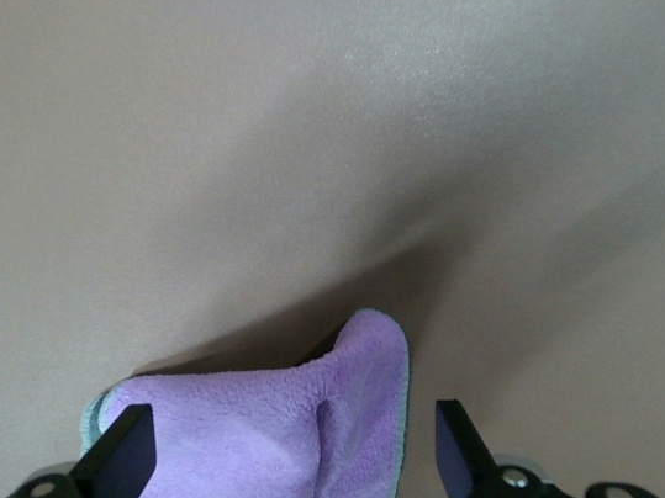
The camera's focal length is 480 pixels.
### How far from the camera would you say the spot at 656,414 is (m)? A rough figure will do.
0.20m or so.

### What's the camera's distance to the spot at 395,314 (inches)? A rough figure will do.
About 8in from the camera.

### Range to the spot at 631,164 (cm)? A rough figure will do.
Roughly 18cm.

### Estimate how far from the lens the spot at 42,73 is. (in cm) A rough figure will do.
It's roughly 21cm from the lens.

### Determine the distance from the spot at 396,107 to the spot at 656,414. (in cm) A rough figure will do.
The distance is about 17cm.

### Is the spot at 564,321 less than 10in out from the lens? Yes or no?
yes

